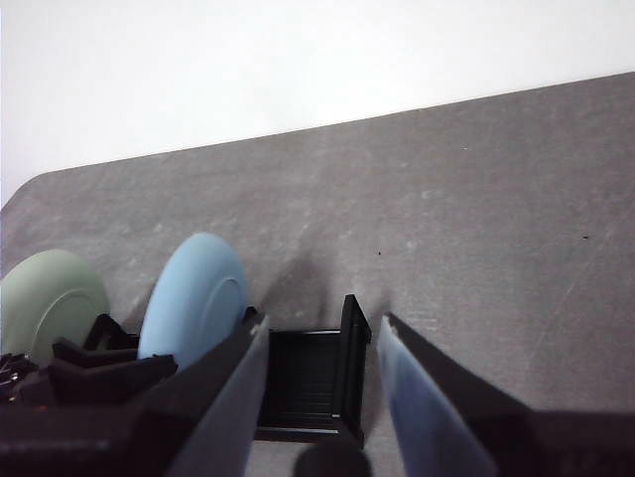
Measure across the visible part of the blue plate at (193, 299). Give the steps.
Actual size ≈ 10.6 cm
Edges: (173, 356), (226, 243)
Size in pixels = √((226 − 173)² + (356 − 243)²) = 125 px
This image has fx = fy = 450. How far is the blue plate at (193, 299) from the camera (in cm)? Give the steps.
Distance = focal length × actual size / size in pixels = 450 × 10.6 / 125 = 38.2 cm
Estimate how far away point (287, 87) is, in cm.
73.6
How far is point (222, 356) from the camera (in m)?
0.100
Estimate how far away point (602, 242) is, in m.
0.474
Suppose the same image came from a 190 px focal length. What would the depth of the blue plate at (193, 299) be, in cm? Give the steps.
Distance = focal length × actual size / size in pixels = 190 × 10.6 / 125 = 16.1 cm
